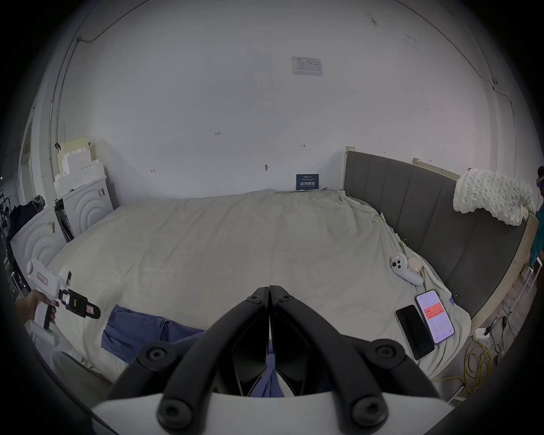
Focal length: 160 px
Query: Depth ordering question: pixel (183, 245) in front of pixel (363, 310) relative to the camera? Write 1 for yes and 0 for no.
Result: 0
Query: Depth ordering question: pixel (199, 211) in front of pixel (203, 148) relative to the camera? Write 1 for yes and 0 for no.
Result: 1
Query: Depth ordering question: pixel (331, 171) in front of pixel (167, 249) relative to the camera? Write 1 for yes and 0 for no.
Result: 0
Query: Any idea how far pixel (203, 148) is from pixel (363, 310)? No need to be exact.
Result: Approximately 1.29 m.
Query: At what distance from the camera does pixel (204, 154) appear? No need to be exact.
Result: Approximately 1.08 m.
